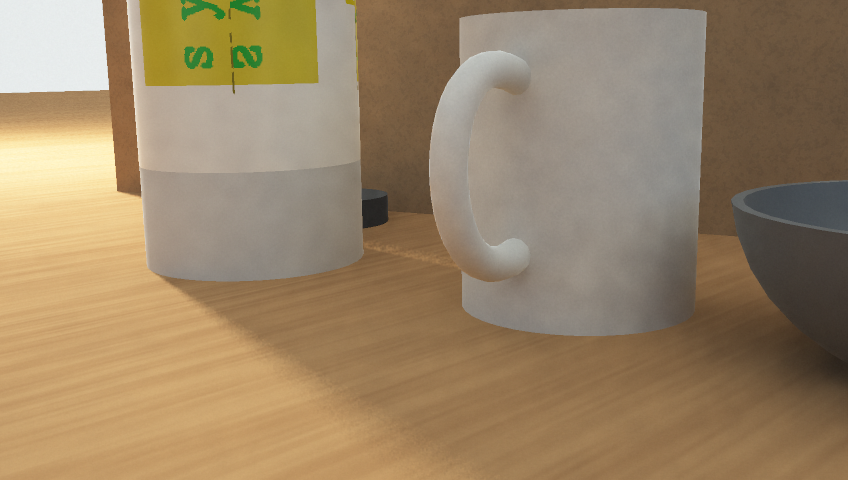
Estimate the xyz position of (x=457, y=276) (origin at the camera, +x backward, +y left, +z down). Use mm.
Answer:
(-333, -12, 13)

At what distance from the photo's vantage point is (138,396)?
0.703 ft

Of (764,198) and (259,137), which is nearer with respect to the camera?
(764,198)

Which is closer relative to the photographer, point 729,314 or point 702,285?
point 729,314

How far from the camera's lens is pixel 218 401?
0.690ft

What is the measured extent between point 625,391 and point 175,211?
19.0cm

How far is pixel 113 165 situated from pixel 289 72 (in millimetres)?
495

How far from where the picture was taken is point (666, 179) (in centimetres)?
25.4

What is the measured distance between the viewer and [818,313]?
0.203m

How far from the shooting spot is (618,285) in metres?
0.254

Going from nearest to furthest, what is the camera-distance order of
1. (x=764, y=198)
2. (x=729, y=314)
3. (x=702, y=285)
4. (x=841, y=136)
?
(x=764, y=198) → (x=729, y=314) → (x=702, y=285) → (x=841, y=136)

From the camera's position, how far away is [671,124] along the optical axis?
25.2 centimetres

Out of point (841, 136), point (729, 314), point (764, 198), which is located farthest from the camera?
point (841, 136)

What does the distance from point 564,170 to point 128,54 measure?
40.3cm

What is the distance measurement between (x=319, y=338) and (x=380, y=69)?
0.823 ft

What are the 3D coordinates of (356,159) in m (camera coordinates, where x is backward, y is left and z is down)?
(-0.359, 0.027, -0.032)

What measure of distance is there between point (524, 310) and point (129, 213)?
30.8 cm

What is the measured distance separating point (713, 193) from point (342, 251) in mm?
172

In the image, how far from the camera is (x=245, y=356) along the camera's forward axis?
9.58 inches

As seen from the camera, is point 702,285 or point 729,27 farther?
point 729,27

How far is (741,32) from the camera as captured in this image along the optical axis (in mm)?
387

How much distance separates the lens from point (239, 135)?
0.322 metres

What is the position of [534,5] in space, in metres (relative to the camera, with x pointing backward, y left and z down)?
(-0.431, -0.053, -0.112)
